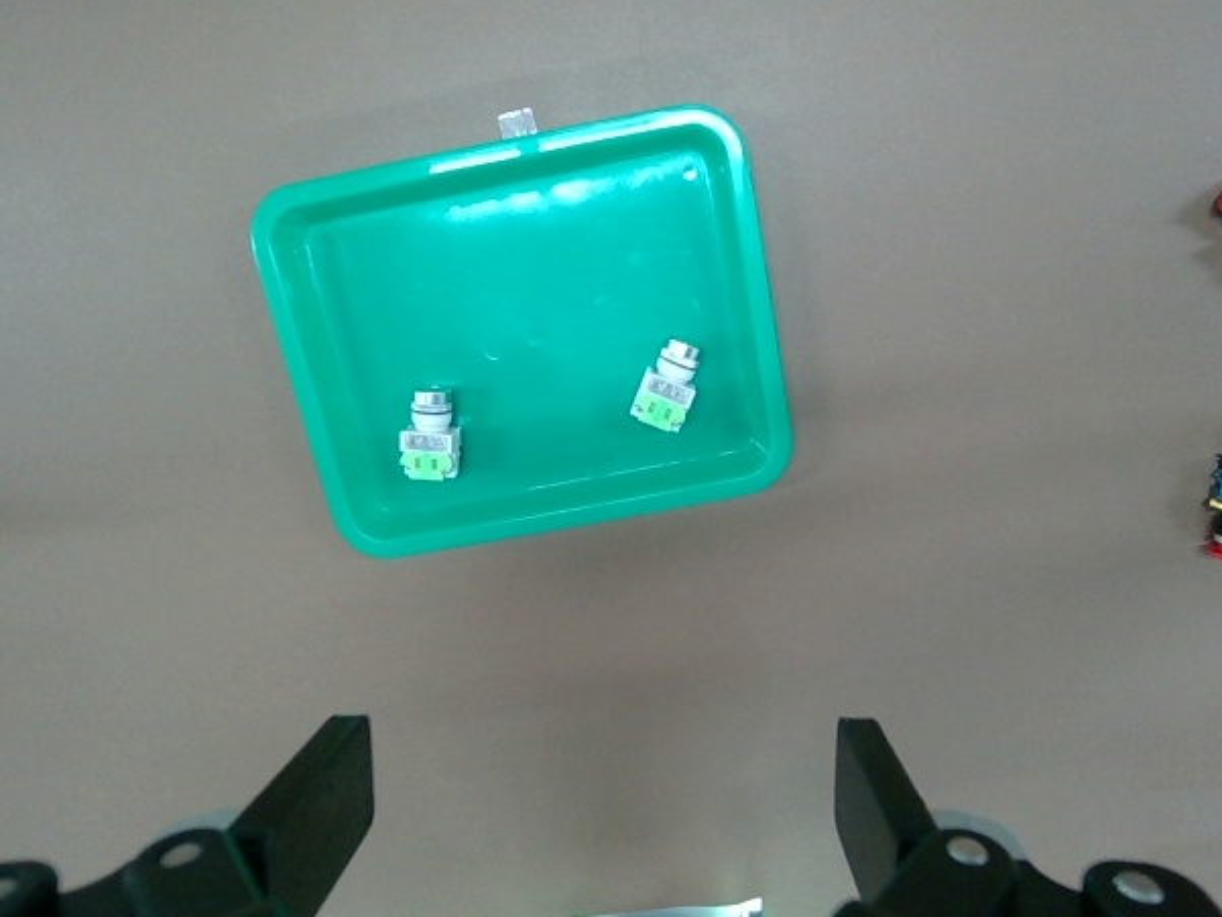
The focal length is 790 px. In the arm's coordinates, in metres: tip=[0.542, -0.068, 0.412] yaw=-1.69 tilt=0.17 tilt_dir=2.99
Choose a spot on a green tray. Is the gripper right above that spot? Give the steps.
Green tray: pixel (517, 275)
Where the gripper would land: (644, 383)
Error right in the picture ≈ -0.087 m
Error up in the picture ≈ 0.073 m
Picture right, in the arm's axes = (cos(yaw), sin(yaw)) = (cos(-1.69), sin(-1.69)) = (-0.119, -0.993)
Picture up, in the arm's axes = (-sin(yaw), cos(yaw)) = (0.993, -0.119)
Move = error right × picture right + error up × picture up = -0.087 × (-0.119, -0.993) + 0.073 × (0.993, -0.119) = (0.083, 0.078) m
New position = tip + move = (0.542, -0.068) + (0.083, 0.078) = (0.625, 0.010) m
Distance to move = √(0.083² + 0.078²) = 0.114 m
Lined up (within 0.02 m)? 0.114 ≥ 0.02, so no
